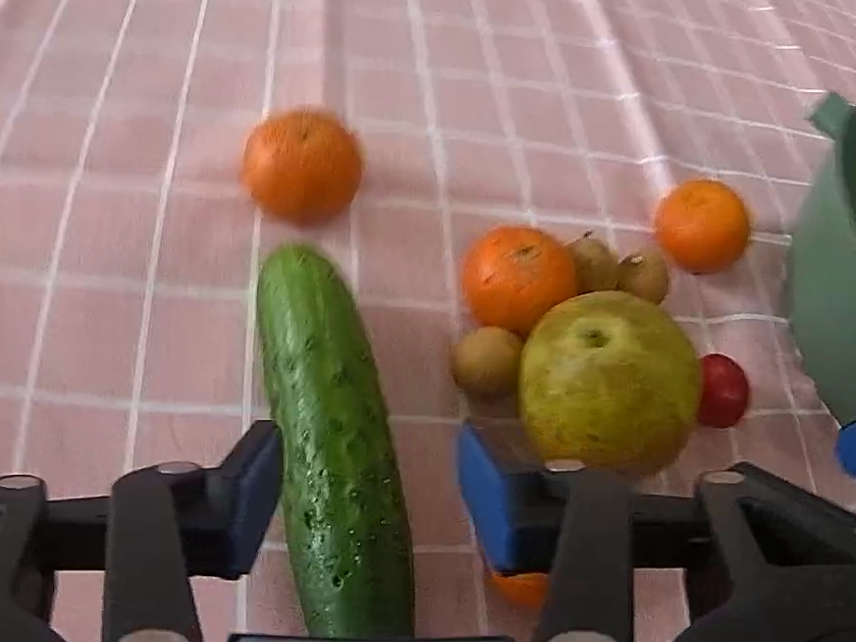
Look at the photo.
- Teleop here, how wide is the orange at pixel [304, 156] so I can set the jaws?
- 45 mm, roughly.
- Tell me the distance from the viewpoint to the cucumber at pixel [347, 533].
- Roughly 192 mm from the viewpoint.
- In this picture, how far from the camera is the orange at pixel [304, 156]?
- It's roughly 267 mm from the lens.
